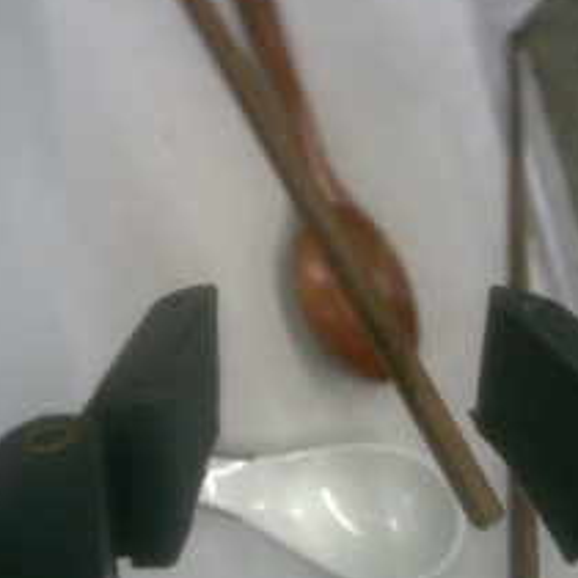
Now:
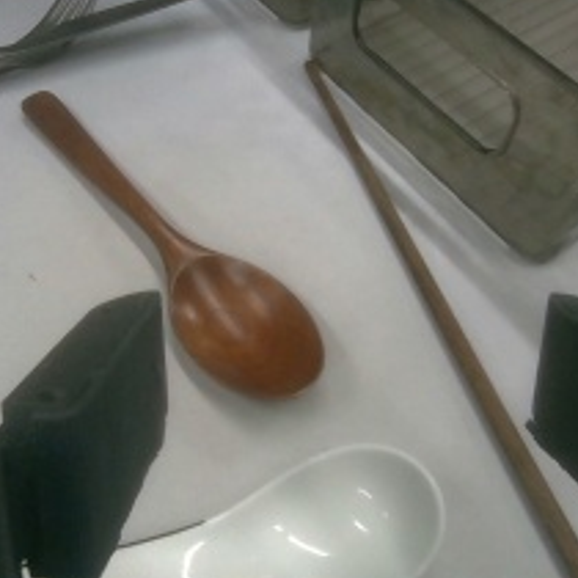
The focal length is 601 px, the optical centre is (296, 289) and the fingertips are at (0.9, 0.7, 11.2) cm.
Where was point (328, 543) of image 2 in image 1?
[362, 525]
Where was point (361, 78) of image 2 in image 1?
[562, 76]
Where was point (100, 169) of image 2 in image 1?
[273, 53]
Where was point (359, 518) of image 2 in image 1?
[394, 518]
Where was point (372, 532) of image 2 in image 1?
[400, 533]
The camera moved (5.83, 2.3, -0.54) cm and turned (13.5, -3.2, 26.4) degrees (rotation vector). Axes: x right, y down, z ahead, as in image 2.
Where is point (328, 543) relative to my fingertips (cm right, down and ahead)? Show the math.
In image 1: (362, 525)
Lens distortion: small
Without the rotation = (362, 525) rotated by (-13.5, 3.2, -26.4) degrees = (553, 635)
Shift in x = 553 - 328 = 225 px
Pixels from centre = 553 - 296 = 257 px
Depth = (focal length * move right - pixels from centre * move ahead) / shift = (601 * 5.83 - 257 * (-0.54)) / 225 = (3503.83 - (-138.78)) / 225 = 3642.61 / 225 = 16.2 cm
Right of the camera = (x - centre x) * depth / focal length = (328 - 296) * 16.2 / 601 = 0.9 cm
Down from the camera = (y - centre y) * depth / focal length = (543 - 289) * 16.2 / 601 = 6.8 cm
From the fingertips = (right, down, depth) - fingertips = (0.9, 6.8, 16.2) - (0.9, 0.7, 11.2) = (0.0, 6.1, 5.0) cm
If I closed now, would that point be between the fingertips? no
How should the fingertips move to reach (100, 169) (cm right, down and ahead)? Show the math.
In image 1: (273, 53)
Lens distortion: small
Without the rotation = (273, 53) rotated by (-13.5, 3.2, -26.4) degrees = (241, 226)
Shift in x = 241 - 100 = 141 px
Pixels from centre = 241 - 296 = -55 px
Depth = (focal length * move right - pixels from centre * move ahead) / shift = (601 * 5.83 - (-55) * (-0.54)) / 141 = (3503.83 - 29.7) / 141 = 3474.13 / 141 = 24.6 cm
Right of the camera = (x - centre x) * depth / focal length = (100 - 296) * 24.6 / 601 = -8.0 cm
Down from the camera = (y - centre y) * depth / focal length = (169 - 289) * 24.6 / 601 = -4.9 cm
From the fingertips = (right, down, depth) - fingertips = (-8.0, -4.9, 24.6) - (0.9, 0.7, 11.2) = (-8.9, -5.6, 13.4) cm
If I closed now, would that point be between the fingertips? no
